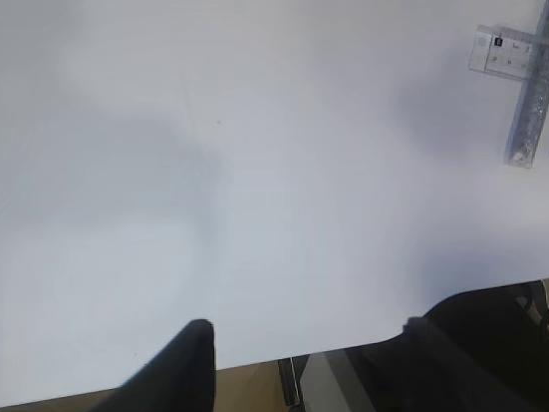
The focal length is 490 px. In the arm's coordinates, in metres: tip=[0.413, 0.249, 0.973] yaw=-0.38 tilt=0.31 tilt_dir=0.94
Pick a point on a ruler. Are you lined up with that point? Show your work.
Ruler: pixel (502, 50)
Spot straight below the gripper: (278, 251)
Error right in the image ≈ 0.148 m
Error up in the image ≈ 0.134 m
Image right, in the arm's axes = (cos(yaw), sin(yaw)) = (cos(-0.38), sin(-0.38)) = (0.929, -0.371)
Image up, in the arm's axes = (-sin(yaw), cos(yaw)) = (0.371, 0.929)
Move = error right * image right + error up * image up = 0.148 * (0.929, -0.371) + 0.134 * (0.371, 0.929) = (0.187, 0.070) m
Goal = tip + move = (0.413, 0.249) + (0.187, 0.070) = (0.600, 0.319) m
Distance to move = sqrt(0.187^2 + 0.070^2) = 0.200 m
Lined up (within 0.02 m)? 0.200 >= 0.02, so no
